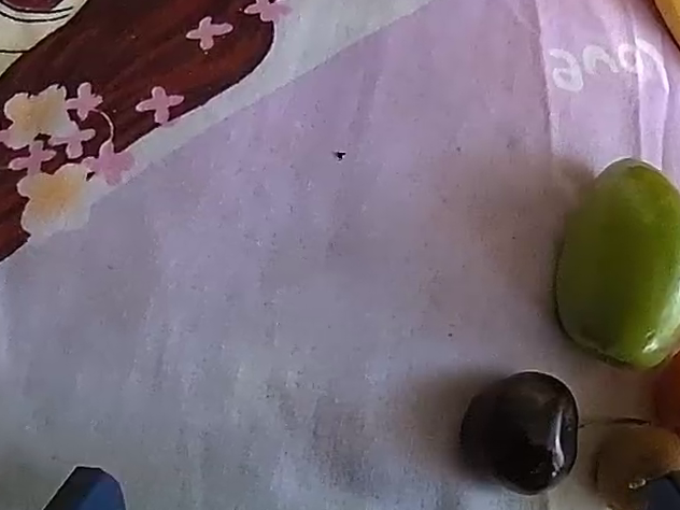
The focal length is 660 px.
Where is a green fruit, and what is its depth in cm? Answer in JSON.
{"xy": [631, 244], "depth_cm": 14.5}
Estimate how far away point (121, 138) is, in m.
0.139
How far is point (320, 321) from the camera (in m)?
0.144
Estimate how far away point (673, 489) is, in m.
0.099
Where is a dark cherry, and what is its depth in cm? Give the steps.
Location: (523, 424)
Edges: (501, 480), (547, 374)
Apparent size = √((547 − 501)² + (480 − 374)²) = 116 px
Actual size ≈ 2.6 cm
Distance from the camera = focal length × actual size / apparent size = 660 × 2.6 / 116 = 14.8 cm
